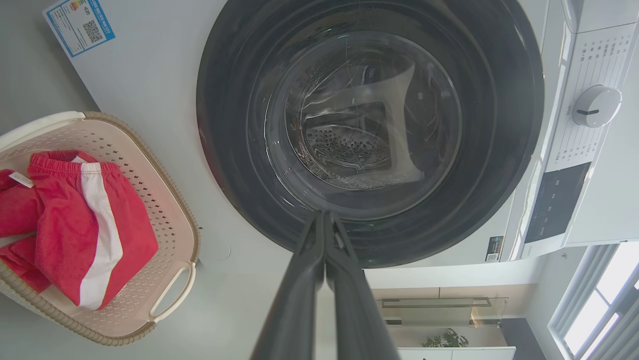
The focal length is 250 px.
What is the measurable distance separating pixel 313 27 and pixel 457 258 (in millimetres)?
414

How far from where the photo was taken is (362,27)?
284mm

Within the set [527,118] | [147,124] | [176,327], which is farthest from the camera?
[176,327]

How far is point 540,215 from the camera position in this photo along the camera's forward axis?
0.342m

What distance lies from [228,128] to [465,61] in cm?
29.8

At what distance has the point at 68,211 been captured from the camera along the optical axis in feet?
0.907

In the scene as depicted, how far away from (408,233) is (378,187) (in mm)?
85

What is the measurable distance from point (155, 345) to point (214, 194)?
33.1 cm

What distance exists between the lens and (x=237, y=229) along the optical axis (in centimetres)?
45.6

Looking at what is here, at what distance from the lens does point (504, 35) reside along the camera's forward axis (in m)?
0.233

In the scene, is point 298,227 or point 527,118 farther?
point 298,227

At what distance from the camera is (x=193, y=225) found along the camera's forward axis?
386mm

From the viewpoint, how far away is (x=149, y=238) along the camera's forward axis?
1.189 feet

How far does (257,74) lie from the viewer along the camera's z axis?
0.313 meters

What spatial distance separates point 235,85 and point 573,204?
486 millimetres

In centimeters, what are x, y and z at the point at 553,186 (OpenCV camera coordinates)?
(31.2, 1.4, 31.4)

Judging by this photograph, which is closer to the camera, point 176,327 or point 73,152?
point 73,152

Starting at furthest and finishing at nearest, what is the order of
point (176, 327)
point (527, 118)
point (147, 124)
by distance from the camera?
point (176, 327) → point (147, 124) → point (527, 118)

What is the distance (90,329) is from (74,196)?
162 mm

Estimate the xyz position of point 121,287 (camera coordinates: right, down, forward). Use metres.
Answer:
(-0.265, 0.150, 0.322)

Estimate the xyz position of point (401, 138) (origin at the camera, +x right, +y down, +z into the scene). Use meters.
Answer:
(0.124, -0.055, 0.363)

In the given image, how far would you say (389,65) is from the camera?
31.8 cm

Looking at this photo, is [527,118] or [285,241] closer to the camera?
[527,118]
